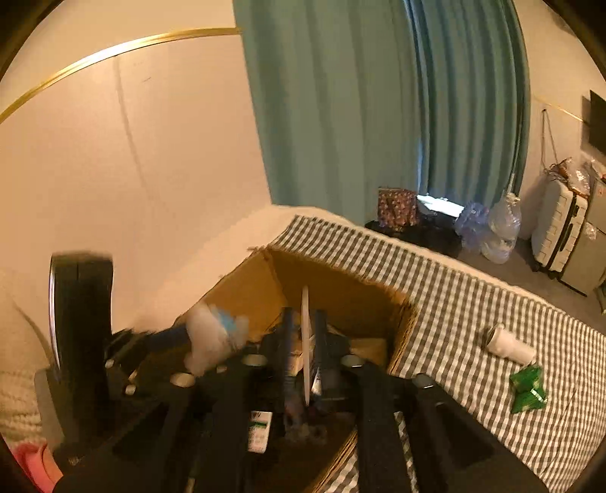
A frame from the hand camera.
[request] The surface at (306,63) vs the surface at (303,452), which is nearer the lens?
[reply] the surface at (303,452)
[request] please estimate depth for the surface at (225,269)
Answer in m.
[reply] 0.491 m
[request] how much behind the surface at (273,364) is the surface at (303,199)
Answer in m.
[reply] 0.778 m
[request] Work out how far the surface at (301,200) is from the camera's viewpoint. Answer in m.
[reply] 0.860 m
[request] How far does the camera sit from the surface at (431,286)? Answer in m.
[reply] 0.385 m
